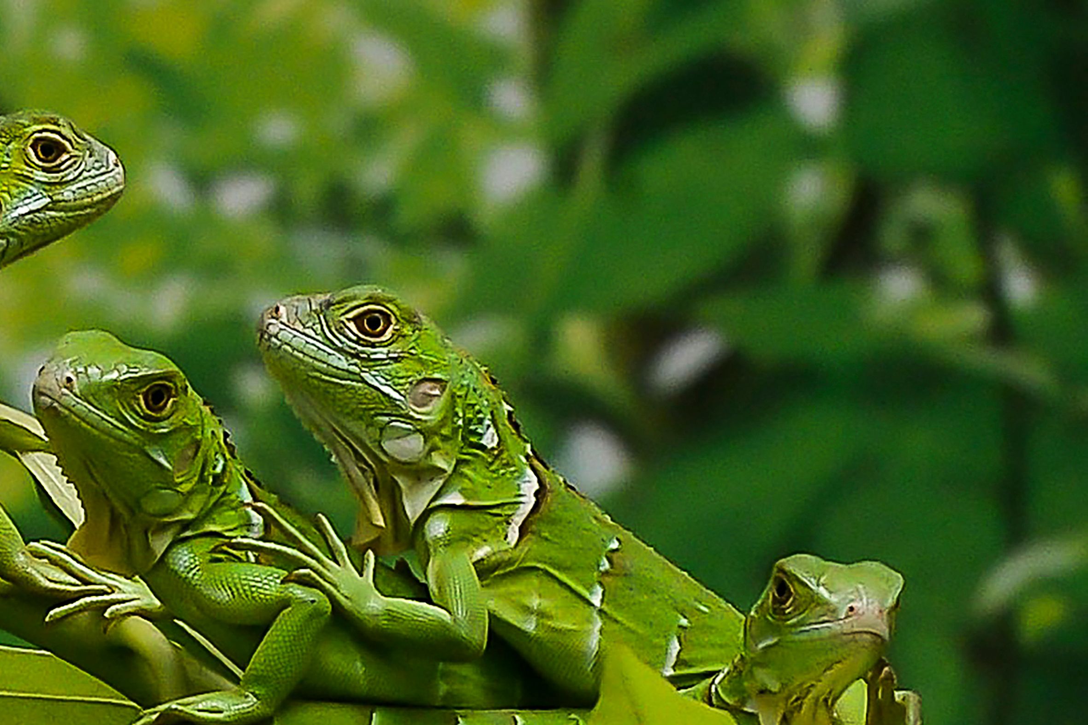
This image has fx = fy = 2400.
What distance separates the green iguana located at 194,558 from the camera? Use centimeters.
29.8

